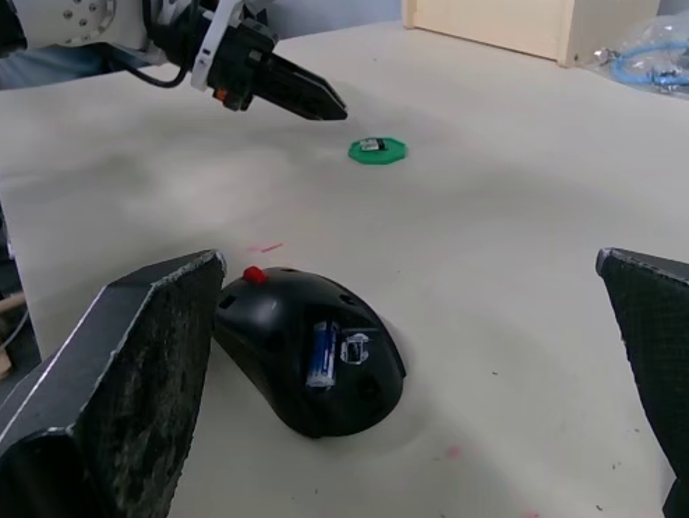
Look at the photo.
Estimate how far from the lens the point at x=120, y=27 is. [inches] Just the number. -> 15.2
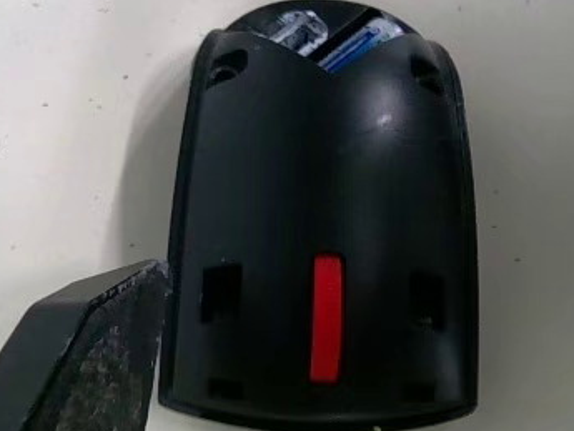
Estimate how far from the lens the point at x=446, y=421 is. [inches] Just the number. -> 4.6
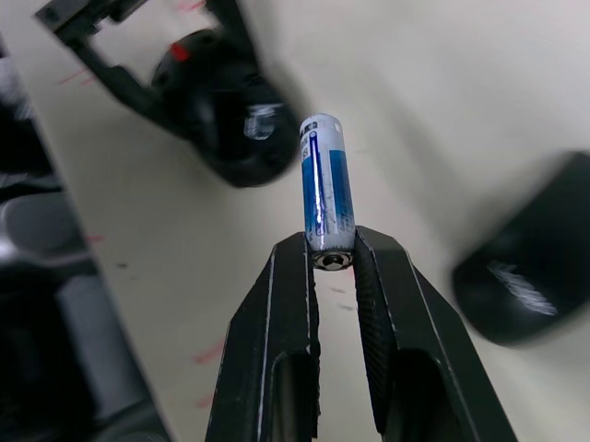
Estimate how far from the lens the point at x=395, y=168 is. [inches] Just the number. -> 8.0
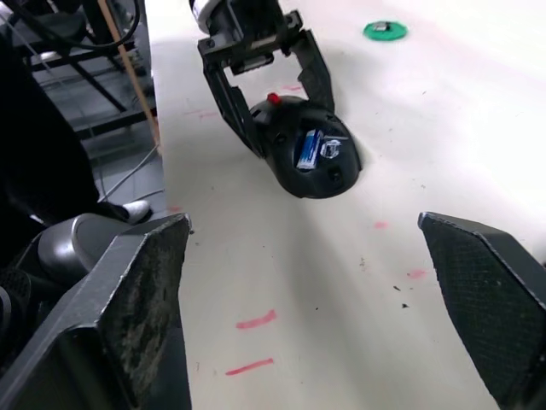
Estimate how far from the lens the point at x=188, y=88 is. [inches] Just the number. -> 13.0
